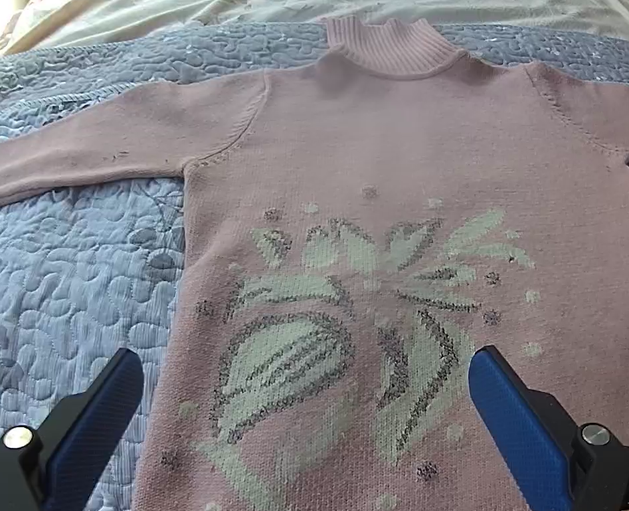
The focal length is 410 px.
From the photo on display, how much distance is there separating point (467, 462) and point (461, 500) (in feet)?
0.080

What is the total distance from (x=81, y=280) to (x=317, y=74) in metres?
0.349

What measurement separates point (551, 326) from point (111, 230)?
35.5cm

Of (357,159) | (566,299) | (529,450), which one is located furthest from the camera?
(357,159)

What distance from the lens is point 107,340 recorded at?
0.844ft

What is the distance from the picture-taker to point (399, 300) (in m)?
0.274

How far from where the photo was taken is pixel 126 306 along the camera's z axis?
27.4cm

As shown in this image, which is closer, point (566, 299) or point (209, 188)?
point (566, 299)

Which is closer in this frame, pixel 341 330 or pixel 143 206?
pixel 341 330

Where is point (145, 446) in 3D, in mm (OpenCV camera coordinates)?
(-99, 115, 210)

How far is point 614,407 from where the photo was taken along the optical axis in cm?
21.5

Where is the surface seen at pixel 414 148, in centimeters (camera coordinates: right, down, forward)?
(9.7, -10.3, 37.9)

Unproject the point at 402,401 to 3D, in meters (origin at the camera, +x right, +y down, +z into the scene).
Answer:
(0.054, 0.090, 0.235)

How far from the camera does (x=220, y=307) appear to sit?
26.7 centimetres

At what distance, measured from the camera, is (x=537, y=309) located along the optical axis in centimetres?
26.4

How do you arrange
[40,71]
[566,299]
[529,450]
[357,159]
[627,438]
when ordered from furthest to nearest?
[40,71] → [357,159] → [566,299] → [627,438] → [529,450]

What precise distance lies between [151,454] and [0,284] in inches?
7.99

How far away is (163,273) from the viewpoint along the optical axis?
29.6cm

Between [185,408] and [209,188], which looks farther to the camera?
[209,188]

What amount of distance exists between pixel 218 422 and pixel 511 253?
0.804 feet

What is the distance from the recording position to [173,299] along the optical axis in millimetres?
284

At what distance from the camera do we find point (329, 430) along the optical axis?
221 millimetres

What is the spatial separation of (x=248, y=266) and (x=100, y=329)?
119 mm
